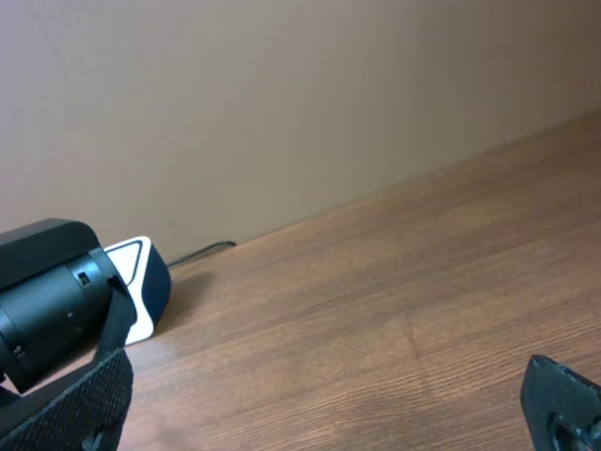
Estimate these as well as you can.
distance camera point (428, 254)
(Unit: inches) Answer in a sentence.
Measured from the camera, point (428, 254) is 17.0 in away.
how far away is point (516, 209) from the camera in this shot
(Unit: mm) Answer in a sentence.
Point (516, 209) lies at roughly 442 mm from the camera.
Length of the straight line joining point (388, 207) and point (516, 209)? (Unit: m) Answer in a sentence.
The Euclidean distance from point (388, 207) to point (516, 209) measures 0.172 m.
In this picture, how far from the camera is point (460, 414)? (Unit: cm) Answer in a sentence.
Point (460, 414) sits 26.3 cm from the camera.
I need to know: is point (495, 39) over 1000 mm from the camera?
Nope.
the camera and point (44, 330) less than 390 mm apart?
Yep.
